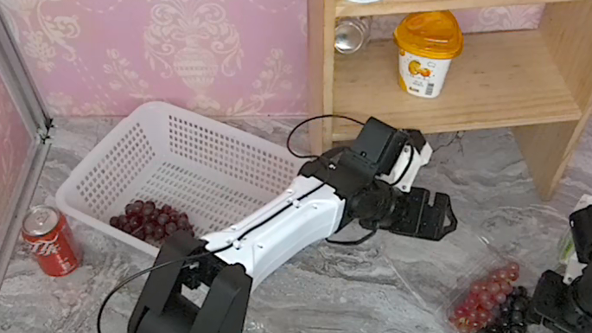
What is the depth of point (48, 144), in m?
1.22
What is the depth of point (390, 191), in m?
0.85
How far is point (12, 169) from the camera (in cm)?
118.7
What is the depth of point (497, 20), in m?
1.10
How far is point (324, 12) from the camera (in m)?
0.76
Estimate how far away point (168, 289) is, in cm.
58.8
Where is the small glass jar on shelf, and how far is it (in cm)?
(351, 33), 96.5 cm
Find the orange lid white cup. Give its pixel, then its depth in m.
(426, 42), 0.895 m
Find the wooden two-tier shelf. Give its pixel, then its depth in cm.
(513, 23), 110.0 cm
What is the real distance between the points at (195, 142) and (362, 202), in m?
0.46
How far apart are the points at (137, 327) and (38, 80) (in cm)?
76.3
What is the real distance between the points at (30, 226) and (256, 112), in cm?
48.1
